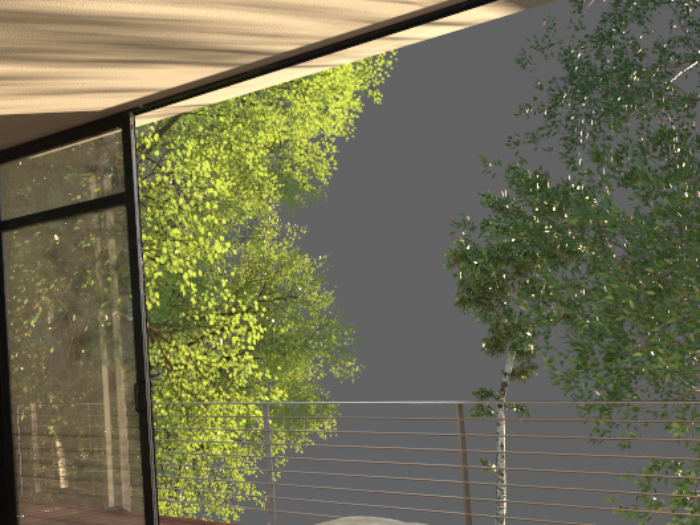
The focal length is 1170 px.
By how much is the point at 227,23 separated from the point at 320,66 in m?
2.07

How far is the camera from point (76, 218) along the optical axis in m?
6.97

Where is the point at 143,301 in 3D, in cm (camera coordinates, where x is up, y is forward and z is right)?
(-21, 649, -113)

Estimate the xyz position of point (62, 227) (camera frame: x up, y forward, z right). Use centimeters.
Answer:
(21, 709, -171)

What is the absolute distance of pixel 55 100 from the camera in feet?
18.1

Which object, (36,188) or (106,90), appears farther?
(36,188)

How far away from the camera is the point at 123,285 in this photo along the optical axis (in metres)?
6.60

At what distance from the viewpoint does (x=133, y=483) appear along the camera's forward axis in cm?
657

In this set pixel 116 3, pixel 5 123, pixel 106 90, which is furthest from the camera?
pixel 5 123

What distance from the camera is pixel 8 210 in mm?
7589

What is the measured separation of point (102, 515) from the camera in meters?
6.81

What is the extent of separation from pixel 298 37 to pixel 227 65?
2.00ft

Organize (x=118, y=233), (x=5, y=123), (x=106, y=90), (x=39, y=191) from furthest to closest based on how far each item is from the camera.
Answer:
(x=39, y=191) > (x=118, y=233) > (x=5, y=123) > (x=106, y=90)

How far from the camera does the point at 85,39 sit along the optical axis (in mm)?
4016

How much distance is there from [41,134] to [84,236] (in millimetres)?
695

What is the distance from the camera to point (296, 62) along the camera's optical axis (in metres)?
5.59

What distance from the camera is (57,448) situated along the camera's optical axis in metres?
7.18

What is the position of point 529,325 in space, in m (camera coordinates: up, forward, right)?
(-1.32, 24.44, 3.77)

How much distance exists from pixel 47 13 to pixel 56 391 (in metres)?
4.10

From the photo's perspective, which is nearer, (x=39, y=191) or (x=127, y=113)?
(x=127, y=113)

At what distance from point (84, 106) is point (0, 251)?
2012mm

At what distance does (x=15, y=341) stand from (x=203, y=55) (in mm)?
3340

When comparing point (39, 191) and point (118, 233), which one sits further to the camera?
point (39, 191)
